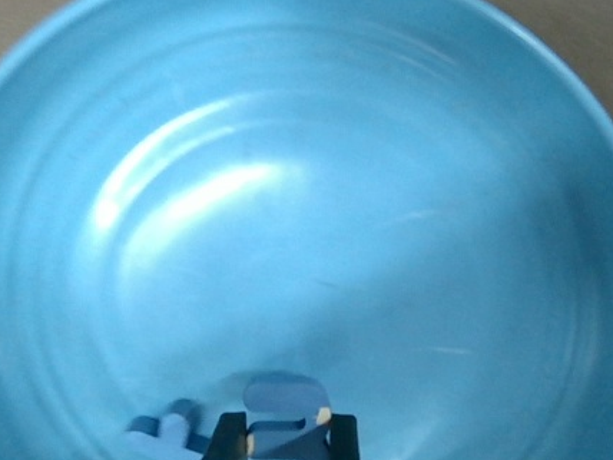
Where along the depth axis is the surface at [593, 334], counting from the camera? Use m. It's about 0.150 meters away.
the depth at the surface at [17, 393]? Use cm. 17.2 centimeters or so.
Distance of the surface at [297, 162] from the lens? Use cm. The depth is 15.7 centimeters.
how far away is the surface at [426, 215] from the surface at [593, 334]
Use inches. That's roughly 2.2 inches.
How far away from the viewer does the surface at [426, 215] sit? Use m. The camera is 0.157 meters from the surface at [426, 215].
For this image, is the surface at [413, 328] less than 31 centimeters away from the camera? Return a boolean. True
